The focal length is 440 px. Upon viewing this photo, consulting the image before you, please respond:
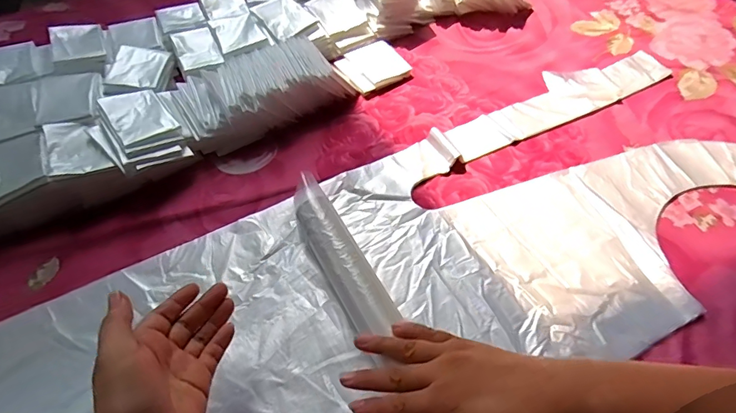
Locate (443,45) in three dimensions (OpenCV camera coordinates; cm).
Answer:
(10.9, -23.3, 63.4)

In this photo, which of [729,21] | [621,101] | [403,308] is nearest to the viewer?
[403,308]

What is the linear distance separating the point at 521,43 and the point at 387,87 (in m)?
0.207

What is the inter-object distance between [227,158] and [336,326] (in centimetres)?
25.2

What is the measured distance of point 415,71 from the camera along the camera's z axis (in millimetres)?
602

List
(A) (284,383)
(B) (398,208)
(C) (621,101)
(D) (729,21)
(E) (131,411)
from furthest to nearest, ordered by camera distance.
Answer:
(D) (729,21) → (C) (621,101) → (B) (398,208) → (A) (284,383) → (E) (131,411)

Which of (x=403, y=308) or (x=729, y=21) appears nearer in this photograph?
(x=403, y=308)

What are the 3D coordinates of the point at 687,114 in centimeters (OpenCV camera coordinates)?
(38.9, -11.2, 53.3)

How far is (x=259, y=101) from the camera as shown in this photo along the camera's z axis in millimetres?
511

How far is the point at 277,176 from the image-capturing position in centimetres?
50.5

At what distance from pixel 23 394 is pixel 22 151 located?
0.252 m

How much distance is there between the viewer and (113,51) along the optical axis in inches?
22.40

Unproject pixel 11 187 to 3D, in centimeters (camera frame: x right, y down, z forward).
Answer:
(-36.6, -1.9, 45.0)

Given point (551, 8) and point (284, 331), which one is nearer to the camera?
point (284, 331)

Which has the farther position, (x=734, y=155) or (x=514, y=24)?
(x=514, y=24)

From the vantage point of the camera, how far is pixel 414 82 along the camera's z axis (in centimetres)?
59.1

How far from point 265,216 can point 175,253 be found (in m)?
0.097

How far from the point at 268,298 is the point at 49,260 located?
23.6 cm

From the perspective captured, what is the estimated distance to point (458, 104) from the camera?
560 mm

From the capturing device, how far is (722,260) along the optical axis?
41.8 cm

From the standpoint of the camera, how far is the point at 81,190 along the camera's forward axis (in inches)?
18.34

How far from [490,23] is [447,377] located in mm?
540

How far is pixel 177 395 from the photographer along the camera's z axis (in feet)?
0.926
